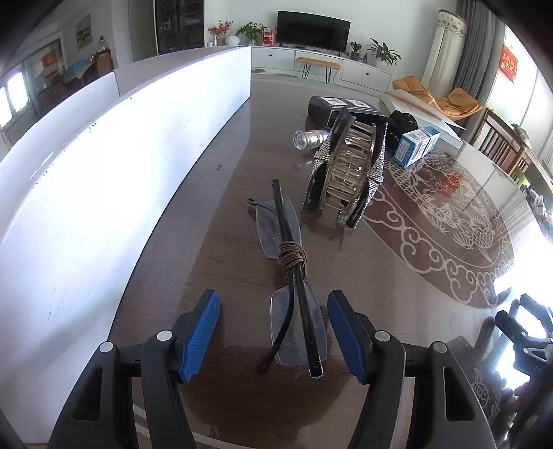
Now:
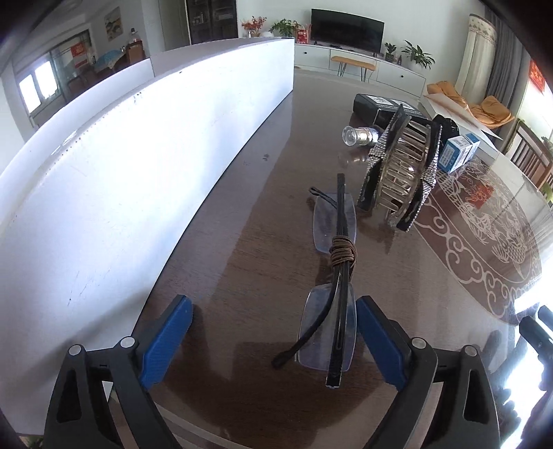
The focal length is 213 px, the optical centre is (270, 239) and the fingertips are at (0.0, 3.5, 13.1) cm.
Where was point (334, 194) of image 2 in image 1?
[272, 201]
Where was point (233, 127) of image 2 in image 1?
[187, 142]
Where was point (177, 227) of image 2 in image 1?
[139, 242]
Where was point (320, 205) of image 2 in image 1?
[262, 213]
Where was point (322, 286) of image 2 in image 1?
[282, 289]
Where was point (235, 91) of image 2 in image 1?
[189, 107]
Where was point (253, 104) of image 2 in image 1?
[206, 117]
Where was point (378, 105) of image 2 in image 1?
[332, 106]
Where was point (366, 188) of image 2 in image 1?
[311, 190]
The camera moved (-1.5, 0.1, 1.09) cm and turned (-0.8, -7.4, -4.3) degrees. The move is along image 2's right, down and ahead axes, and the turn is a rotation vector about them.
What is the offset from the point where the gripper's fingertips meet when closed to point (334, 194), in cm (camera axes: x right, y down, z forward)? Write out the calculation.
In image 1: (272, 201)
Lens distortion: too large to triangulate
Depth: about 16.4 cm
Right of the camera: about 5.2 cm
Down from the camera: about -3.6 cm
Offset = (right, down, depth) - fingertips = (5.2, -3.6, 16.4) - (0.0, 3.5, 13.1) = (5.2, -7.1, 3.3) cm
Would the fingertips close on that exact spot? no
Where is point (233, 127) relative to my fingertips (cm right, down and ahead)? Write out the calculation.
In image 1: (187, 142)
Lens distortion: too large to triangulate
Depth: about 16.8 cm
Right of the camera: about -3.3 cm
Down from the camera: about -9.9 cm
Offset = (right, down, depth) - fingertips = (-3.3, -9.9, 16.8) - (0.0, 3.5, 13.1) = (-3.3, -13.4, 3.7) cm
Would the fingertips close on that exact spot? no
